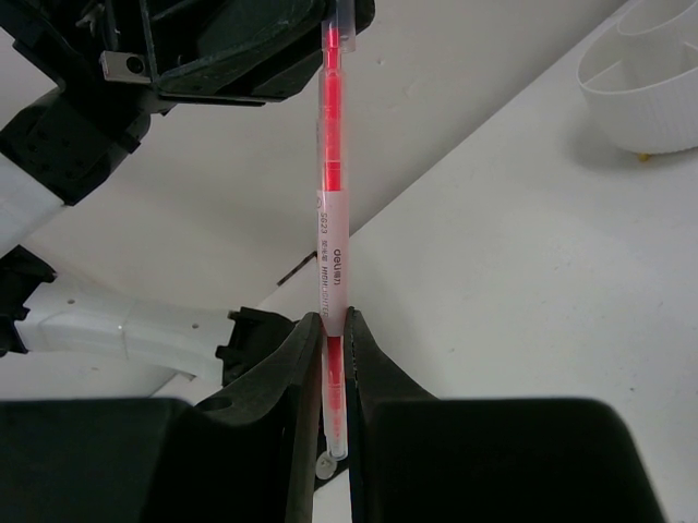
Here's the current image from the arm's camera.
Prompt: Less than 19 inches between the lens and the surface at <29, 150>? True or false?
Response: True.

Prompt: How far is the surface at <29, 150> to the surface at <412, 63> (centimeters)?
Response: Estimated: 51.8 centimeters.

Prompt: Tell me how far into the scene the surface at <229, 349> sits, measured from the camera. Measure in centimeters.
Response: I'd estimate 41.6 centimeters.

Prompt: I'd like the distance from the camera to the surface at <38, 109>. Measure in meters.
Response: I'd estimate 0.254 meters.

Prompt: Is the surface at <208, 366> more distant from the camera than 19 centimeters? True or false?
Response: True.

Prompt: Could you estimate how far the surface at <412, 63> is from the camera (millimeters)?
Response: Maybe 630 millimeters.

